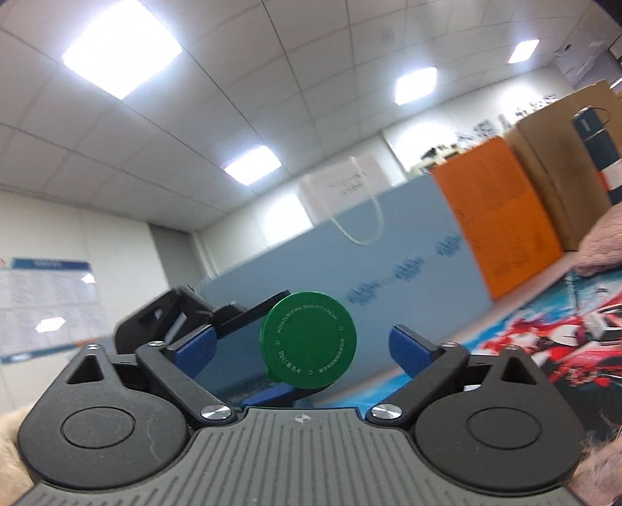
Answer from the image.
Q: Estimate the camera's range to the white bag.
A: about 0.509 m
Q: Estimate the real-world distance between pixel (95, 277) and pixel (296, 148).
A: about 2.790 m
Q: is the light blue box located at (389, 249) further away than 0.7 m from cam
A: no
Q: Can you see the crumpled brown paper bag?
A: no
